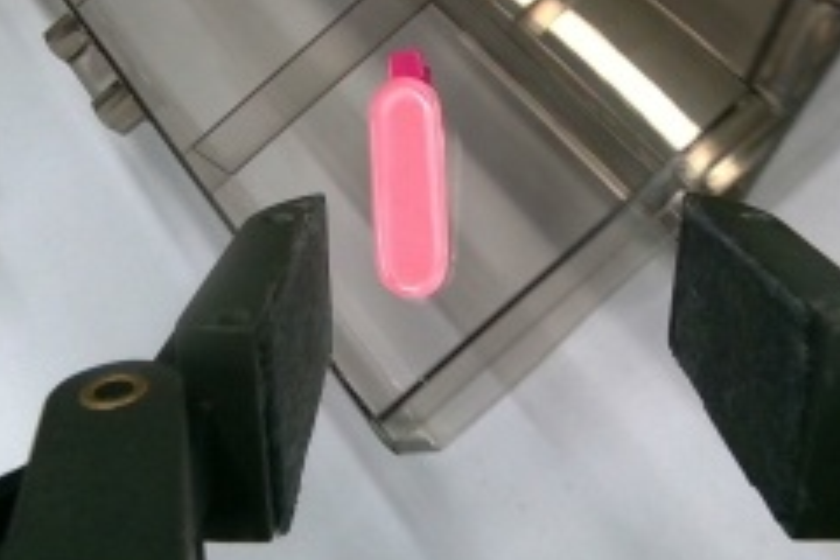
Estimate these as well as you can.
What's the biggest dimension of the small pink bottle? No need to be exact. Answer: 2 in
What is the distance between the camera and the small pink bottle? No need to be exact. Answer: 6 in
